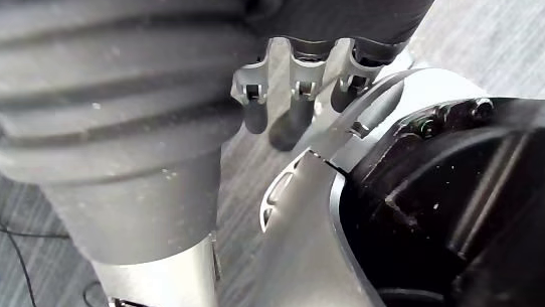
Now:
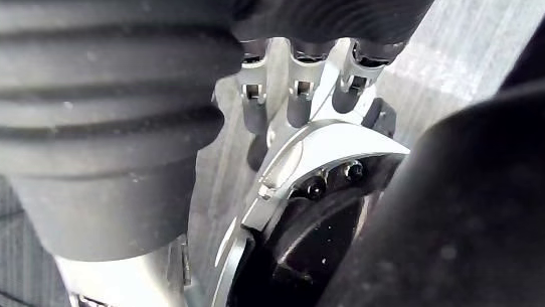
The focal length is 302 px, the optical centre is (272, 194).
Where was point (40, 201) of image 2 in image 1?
on the gripper
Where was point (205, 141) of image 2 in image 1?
on the gripper
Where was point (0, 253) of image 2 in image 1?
out of view
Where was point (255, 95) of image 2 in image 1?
on the gripper
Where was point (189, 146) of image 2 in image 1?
on the gripper
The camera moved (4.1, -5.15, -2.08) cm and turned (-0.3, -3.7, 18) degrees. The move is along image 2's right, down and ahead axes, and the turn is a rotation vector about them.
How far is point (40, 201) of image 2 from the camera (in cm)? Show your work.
Match in image 1: it moves with the camera, so can't triangulate
Depth by eye ≈ 4.7 cm
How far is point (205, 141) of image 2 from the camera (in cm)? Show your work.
Match in image 1: it moves with the camera, so can't triangulate
Depth by eye ≈ 5.6 cm
